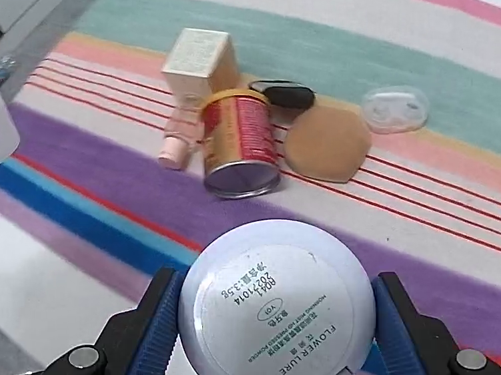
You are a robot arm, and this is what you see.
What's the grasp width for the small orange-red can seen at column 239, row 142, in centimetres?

around 4.9 cm

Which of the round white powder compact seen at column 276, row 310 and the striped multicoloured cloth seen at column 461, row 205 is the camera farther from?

the striped multicoloured cloth

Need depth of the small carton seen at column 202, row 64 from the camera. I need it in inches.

around 12.4 in

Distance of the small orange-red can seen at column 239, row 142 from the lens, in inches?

around 10.8 in

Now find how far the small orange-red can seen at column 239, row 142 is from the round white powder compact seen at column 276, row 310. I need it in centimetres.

around 17.9 cm

